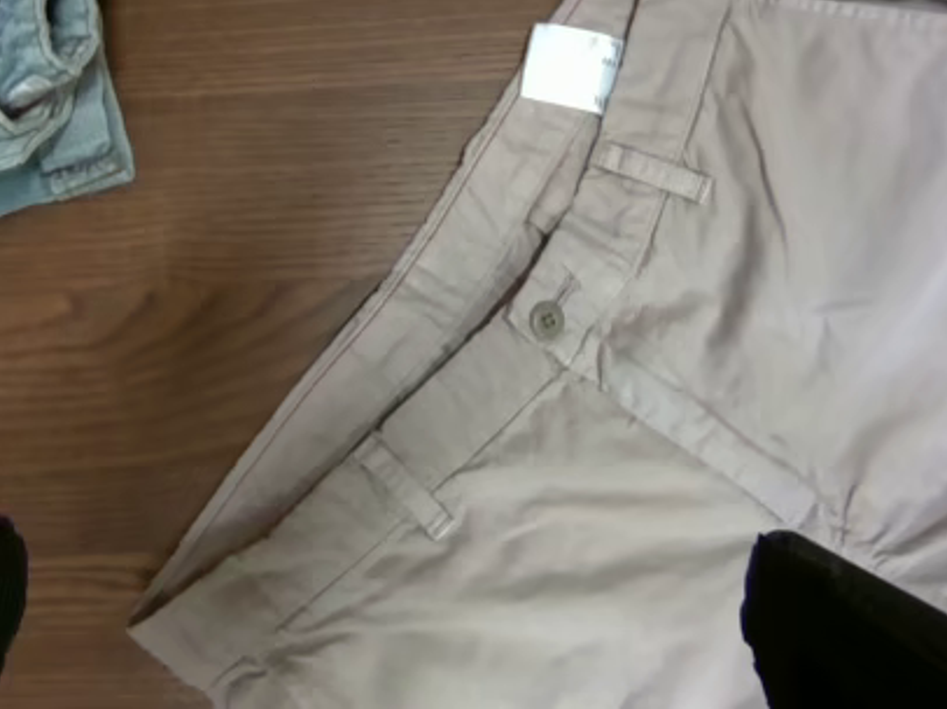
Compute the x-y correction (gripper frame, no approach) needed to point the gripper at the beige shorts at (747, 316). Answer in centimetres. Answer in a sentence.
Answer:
It's 17.2 centimetres to the right and 9.9 centimetres down in the gripper's frame.
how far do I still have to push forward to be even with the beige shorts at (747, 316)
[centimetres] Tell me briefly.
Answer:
25.3 centimetres or so.
